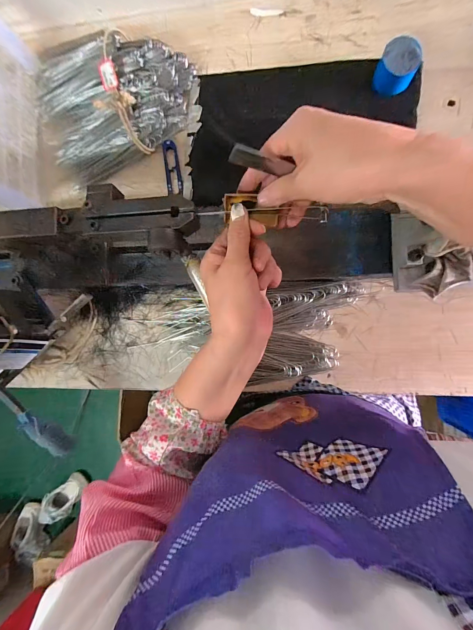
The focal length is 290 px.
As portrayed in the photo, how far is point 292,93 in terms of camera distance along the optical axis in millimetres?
422

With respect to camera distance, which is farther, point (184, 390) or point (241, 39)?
point (241, 39)

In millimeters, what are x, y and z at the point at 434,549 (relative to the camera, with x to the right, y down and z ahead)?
(104, 123, 151)

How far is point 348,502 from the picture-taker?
0.19 m

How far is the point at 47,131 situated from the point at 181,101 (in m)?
0.23

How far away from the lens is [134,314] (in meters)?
0.45

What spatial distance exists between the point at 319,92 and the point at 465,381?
1.481ft

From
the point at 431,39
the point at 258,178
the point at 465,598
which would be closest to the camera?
the point at 465,598

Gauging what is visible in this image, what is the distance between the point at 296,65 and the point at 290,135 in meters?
0.32

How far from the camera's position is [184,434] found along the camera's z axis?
10.69 inches

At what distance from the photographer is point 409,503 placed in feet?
0.57

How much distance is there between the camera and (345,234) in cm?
37.2

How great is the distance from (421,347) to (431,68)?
0.39 metres

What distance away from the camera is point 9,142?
41.5 centimetres

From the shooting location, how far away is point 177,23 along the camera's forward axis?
1.456 feet

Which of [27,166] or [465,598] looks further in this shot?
[27,166]

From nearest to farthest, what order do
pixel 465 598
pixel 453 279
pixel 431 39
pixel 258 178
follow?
pixel 465 598
pixel 258 178
pixel 453 279
pixel 431 39

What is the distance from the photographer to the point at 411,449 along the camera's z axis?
0.21 m

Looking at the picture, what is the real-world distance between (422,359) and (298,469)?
0.28m

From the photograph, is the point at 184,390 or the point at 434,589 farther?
the point at 184,390

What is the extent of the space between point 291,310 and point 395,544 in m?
0.28

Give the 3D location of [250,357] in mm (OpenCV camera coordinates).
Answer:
(13, 40, 270)

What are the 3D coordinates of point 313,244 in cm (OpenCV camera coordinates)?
(10.3, -9.4, 38.3)
